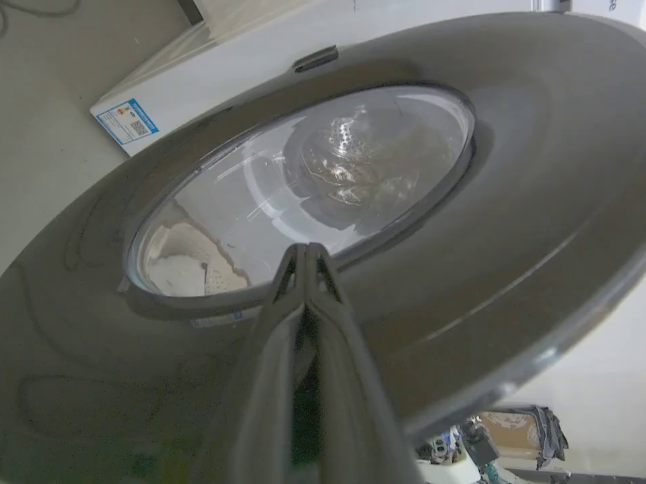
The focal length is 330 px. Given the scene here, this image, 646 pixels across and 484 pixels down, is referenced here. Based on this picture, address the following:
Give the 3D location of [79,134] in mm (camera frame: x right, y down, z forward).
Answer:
(-448, -197, 573)

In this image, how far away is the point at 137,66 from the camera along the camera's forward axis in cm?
69.5

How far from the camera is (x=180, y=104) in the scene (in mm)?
608

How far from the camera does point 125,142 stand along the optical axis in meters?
0.65

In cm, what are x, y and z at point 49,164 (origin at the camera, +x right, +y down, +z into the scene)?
(-46.4, -13.1, 52.6)

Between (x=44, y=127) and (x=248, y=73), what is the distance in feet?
1.18

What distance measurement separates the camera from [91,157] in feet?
1.94

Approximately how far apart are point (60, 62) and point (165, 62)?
181 millimetres

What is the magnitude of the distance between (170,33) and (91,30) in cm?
22.4

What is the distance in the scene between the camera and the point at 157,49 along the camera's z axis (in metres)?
0.75

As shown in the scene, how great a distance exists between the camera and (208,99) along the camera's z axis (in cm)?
59.8

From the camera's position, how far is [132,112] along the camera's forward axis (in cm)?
61.8

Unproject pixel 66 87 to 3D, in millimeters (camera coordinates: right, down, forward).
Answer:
(-464, -280, 558)

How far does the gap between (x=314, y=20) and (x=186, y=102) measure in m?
0.28

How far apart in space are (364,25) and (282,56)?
0.15 m

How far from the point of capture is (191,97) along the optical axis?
0.60 m

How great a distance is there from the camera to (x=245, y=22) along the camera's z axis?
0.59 m

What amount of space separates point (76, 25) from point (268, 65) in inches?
15.24
